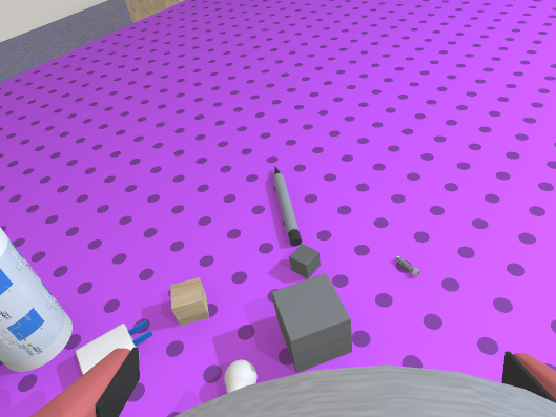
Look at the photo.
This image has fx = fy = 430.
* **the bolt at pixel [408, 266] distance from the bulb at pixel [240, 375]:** 185 millimetres
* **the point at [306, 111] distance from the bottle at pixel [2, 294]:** 465 millimetres
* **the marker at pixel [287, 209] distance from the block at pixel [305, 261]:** 86 millimetres
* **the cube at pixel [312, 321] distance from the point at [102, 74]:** 768 millimetres
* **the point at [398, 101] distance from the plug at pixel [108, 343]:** 510 millimetres
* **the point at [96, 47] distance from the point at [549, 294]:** 1028 millimetres
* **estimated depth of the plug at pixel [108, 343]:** 374 millimetres
